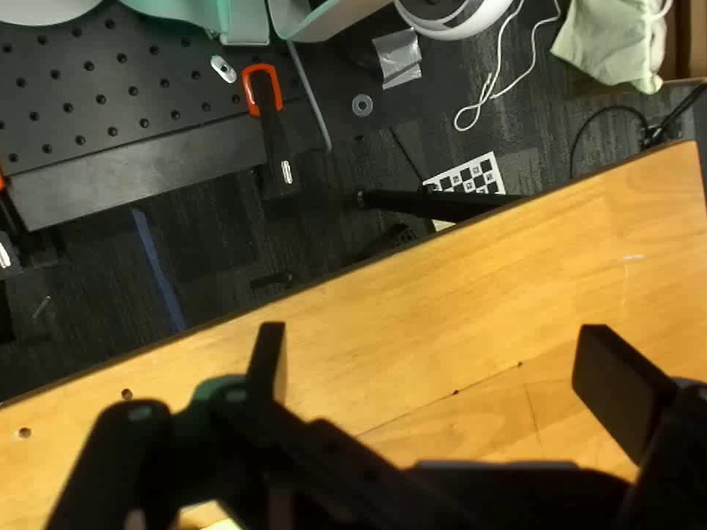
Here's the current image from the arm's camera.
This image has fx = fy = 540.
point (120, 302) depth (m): 1.38
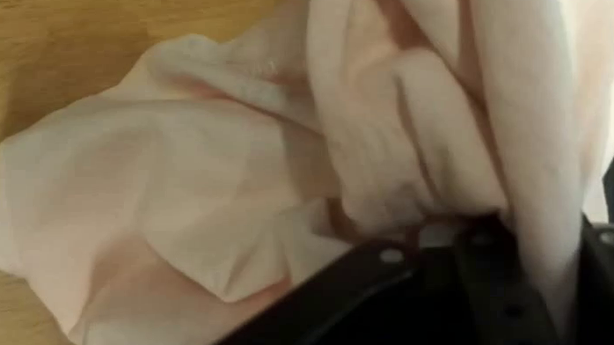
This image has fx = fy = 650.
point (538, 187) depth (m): 0.12
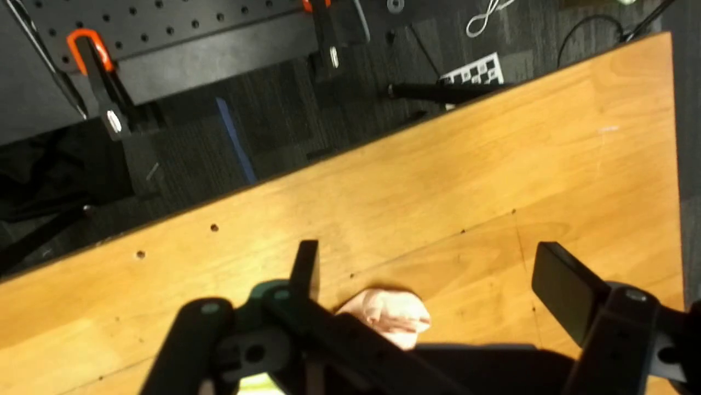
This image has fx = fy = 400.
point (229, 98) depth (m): 1.35
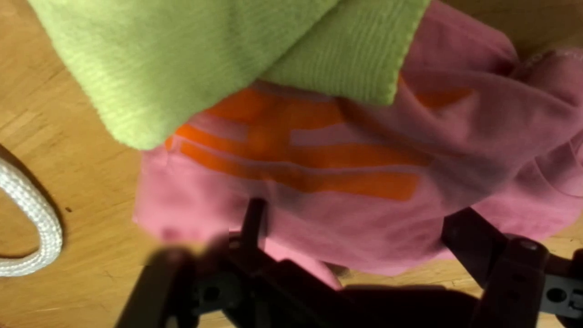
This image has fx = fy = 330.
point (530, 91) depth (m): 0.11
